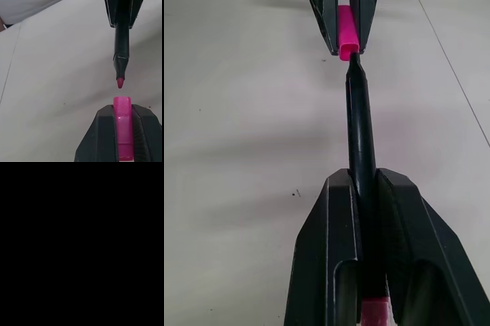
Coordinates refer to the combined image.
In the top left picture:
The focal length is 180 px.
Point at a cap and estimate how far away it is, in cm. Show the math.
Position in the image: (122, 123)
Edges: (121, 96), (125, 161)
Apparent size = sqrt((125 - 121)^2 + (161 - 96)^2) = 65 px
Physical size: about 3.2 cm
Depth = focal length * physical size / apparent size = 180 * 3.2 / 65 = 8.9 cm
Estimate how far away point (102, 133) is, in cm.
7.0
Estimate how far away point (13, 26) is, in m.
0.58
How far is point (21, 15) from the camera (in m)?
0.59
